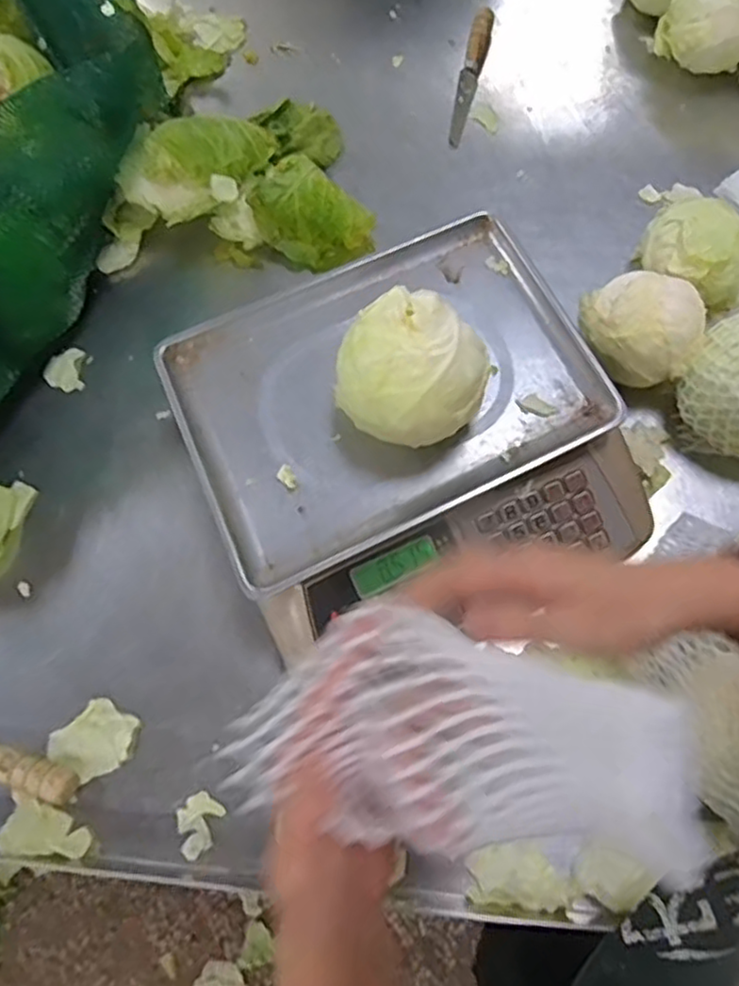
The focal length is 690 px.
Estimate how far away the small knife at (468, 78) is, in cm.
82.7
